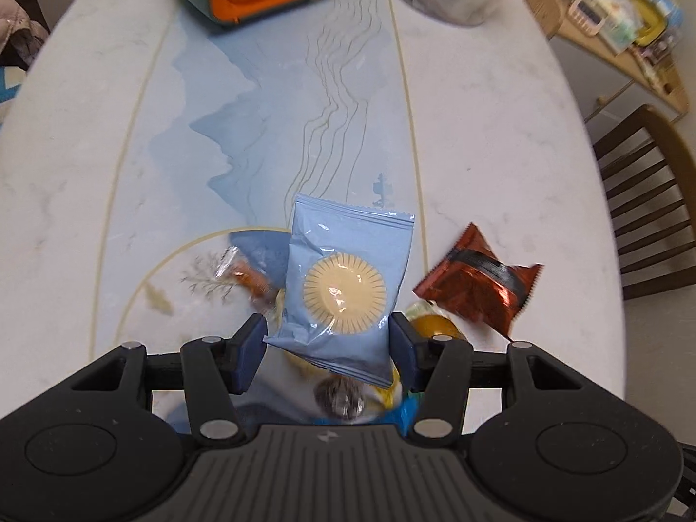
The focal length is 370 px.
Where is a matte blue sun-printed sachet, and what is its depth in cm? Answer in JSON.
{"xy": [348, 256], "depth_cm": 16.1}
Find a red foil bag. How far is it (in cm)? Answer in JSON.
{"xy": [470, 282], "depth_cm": 29.1}
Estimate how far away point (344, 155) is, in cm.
34.9
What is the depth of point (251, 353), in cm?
11.2
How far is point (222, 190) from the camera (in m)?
0.32
